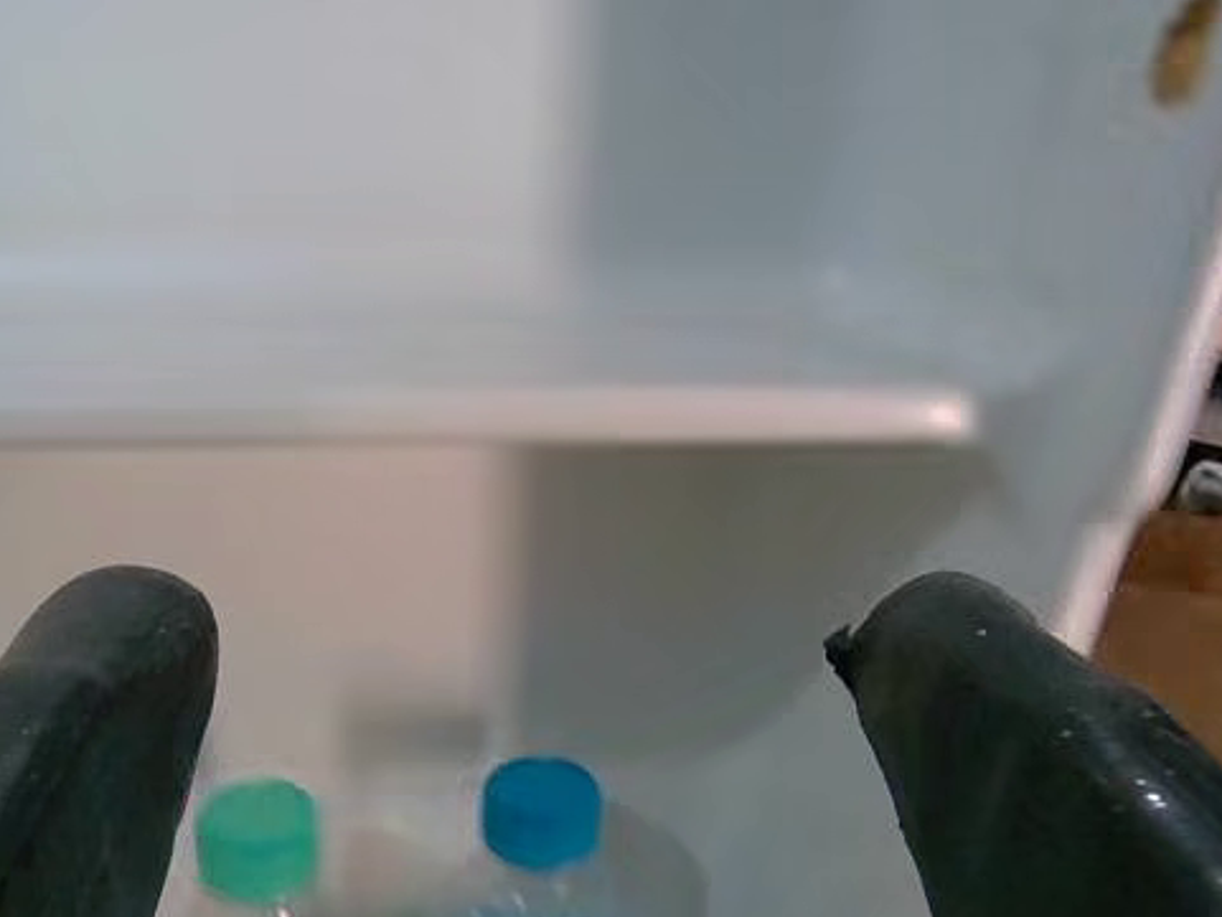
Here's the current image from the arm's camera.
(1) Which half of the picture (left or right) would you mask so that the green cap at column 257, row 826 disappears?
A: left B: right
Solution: A
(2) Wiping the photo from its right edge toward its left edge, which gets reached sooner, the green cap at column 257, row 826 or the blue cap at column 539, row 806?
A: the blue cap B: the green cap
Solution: A
